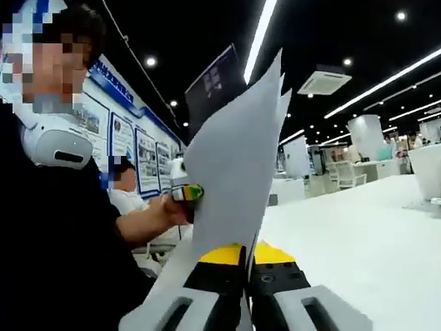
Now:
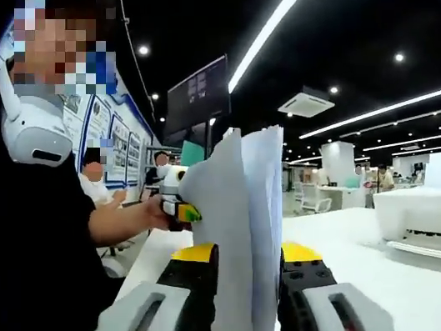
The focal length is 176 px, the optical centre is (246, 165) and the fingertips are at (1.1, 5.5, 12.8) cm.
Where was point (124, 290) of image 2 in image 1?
[152, 293]
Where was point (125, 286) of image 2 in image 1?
[154, 289]
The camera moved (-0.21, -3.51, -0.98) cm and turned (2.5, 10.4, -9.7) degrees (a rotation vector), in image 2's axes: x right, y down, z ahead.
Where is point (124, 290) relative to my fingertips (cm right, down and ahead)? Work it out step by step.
In image 1: (152, 293)
Lens distortion: too large to triangulate
Depth ≈ 17.2 cm
Right of the camera ≈ -19.2 cm
Down from the camera ≈ 19.8 cm
From the fingertips = (right, down, depth) − fingertips = (-19.2, 19.8, 17.2) − (1.1, 5.5, 12.8) = (-20.3, 14.3, 4.4) cm
Between the fingers? no
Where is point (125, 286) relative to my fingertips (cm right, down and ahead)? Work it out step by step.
In image 1: (154, 289)
Lens distortion: too large to triangulate
Depth ≈ 18.4 cm
Right of the camera ≈ -19.9 cm
Down from the camera ≈ 19.9 cm
From the fingertips = (right, down, depth) − fingertips = (-19.9, 19.9, 18.4) − (1.1, 5.5, 12.8) = (-21.0, 14.4, 5.6) cm
Between the fingers? no
